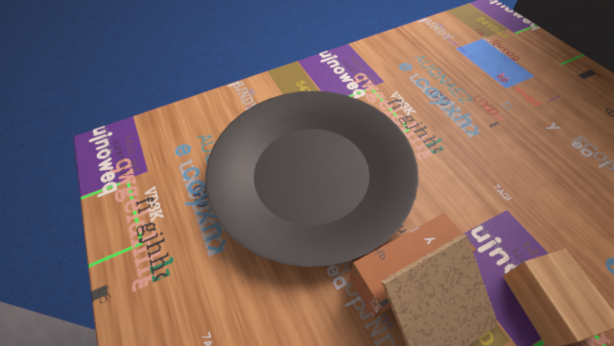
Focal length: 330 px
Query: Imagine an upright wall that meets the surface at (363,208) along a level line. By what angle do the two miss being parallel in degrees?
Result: ~70°
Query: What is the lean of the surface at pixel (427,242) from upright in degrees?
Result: ~90°
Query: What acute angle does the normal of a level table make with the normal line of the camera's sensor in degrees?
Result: ~34°
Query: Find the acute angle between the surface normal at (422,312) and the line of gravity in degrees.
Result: ~40°
